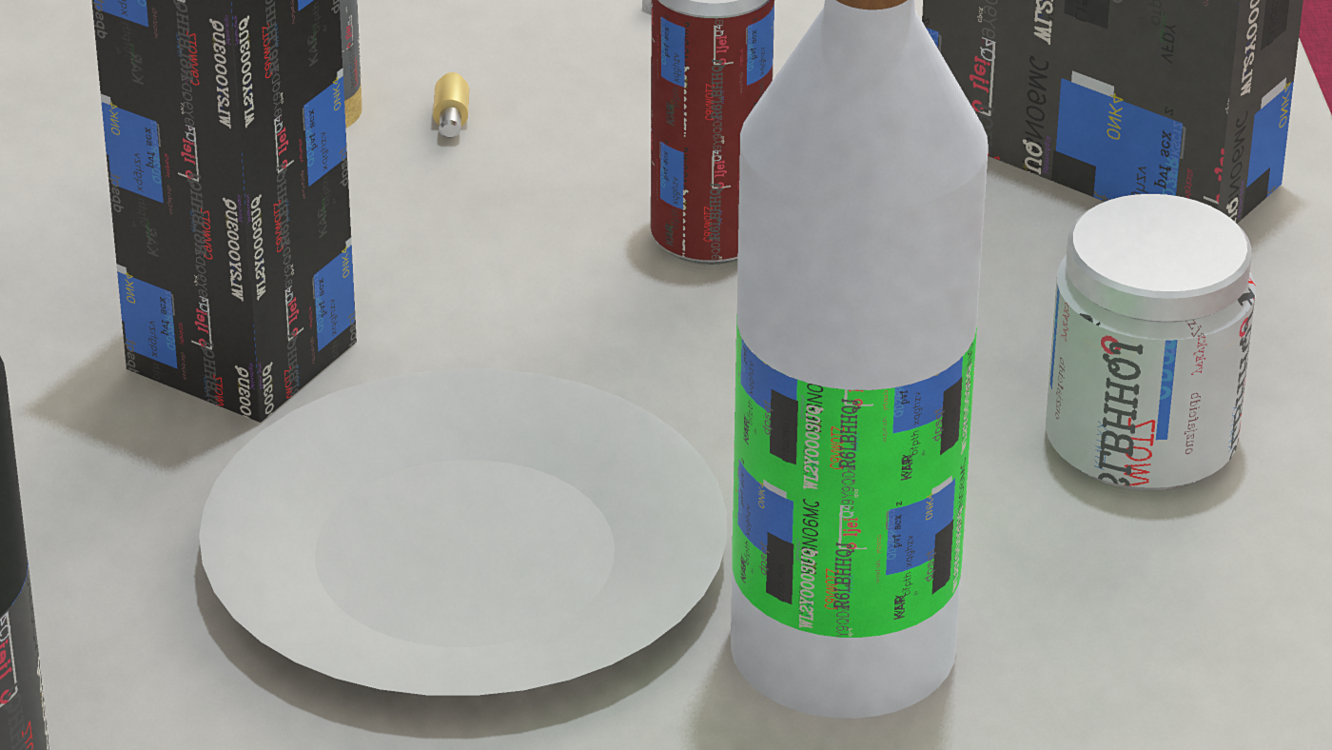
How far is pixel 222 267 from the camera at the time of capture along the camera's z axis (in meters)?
1.601

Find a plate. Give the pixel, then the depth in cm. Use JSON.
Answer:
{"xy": [463, 532], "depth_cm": 157.4}

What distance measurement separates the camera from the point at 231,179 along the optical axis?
1571 mm

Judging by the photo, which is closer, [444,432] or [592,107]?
[444,432]

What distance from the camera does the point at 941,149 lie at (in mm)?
1359

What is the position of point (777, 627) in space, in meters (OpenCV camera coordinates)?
(0.042, 0.095, 1.476)

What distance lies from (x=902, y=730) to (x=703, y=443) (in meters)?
0.195

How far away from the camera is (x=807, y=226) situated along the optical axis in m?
1.364

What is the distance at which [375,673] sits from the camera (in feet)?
4.873

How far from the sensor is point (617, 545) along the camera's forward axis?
1.567 meters

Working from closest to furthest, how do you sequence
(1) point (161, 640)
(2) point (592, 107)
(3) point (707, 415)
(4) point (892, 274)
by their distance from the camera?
1. (4) point (892, 274)
2. (1) point (161, 640)
3. (3) point (707, 415)
4. (2) point (592, 107)

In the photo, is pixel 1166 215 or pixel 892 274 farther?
pixel 1166 215

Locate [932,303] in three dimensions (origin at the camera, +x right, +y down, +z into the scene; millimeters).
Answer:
(94, -25, 1385)

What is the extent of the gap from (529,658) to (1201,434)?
0.295 metres

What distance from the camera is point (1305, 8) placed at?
319.3cm

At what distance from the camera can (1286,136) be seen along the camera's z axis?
1774 millimetres

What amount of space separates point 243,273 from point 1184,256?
38.1cm

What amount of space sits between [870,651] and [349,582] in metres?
0.217
